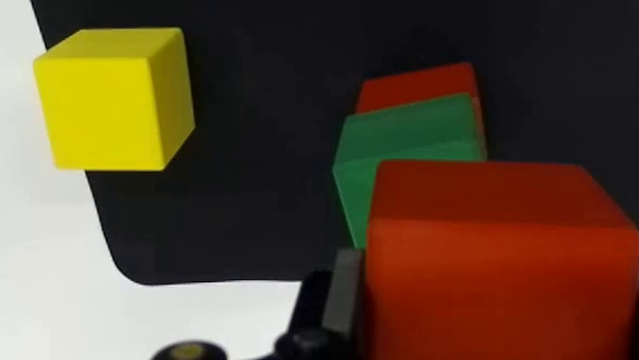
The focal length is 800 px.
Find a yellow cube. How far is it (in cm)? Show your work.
Pixel: (111, 74)
Edge pixels: (41, 102), (190, 98)
Size in pixels = √((190 − 41)² + (102 − 98)²) = 149 px
Real size ≈ 6.2 cm
Distance from the camera = focal length × real size / size in pixels = 800 × 6.2 / 149 = 33.3 cm
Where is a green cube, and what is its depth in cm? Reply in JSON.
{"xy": [427, 129], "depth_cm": 27.6}
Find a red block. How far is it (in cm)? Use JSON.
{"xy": [505, 244], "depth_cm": 15.0}
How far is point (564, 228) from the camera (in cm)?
15.0
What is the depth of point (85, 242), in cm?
41.8
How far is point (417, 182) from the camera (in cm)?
17.8
